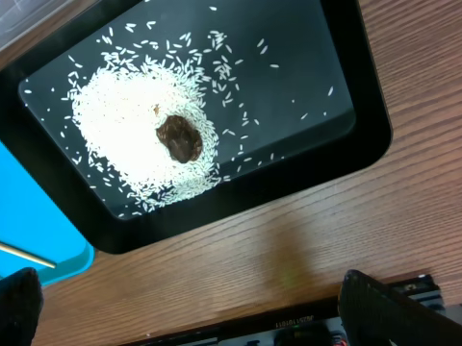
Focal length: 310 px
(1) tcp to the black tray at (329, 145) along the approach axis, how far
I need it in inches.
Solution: 6.9 in.
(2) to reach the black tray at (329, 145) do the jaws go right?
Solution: Yes
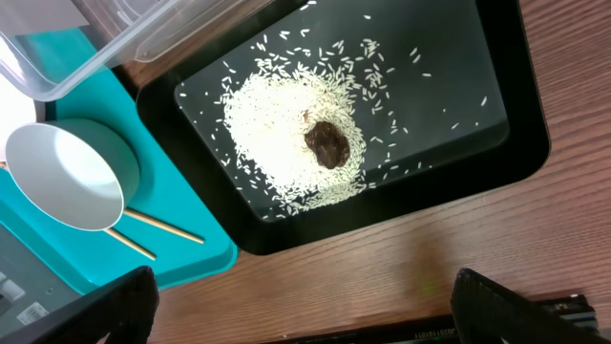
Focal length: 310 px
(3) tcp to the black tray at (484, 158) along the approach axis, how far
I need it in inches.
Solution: 6.4 in.
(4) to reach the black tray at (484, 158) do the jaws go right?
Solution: Yes
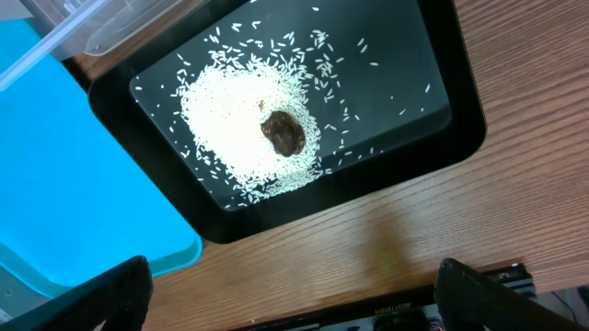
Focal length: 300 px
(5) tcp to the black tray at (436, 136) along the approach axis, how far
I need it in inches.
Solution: 6.9 in.
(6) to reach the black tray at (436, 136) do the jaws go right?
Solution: Yes
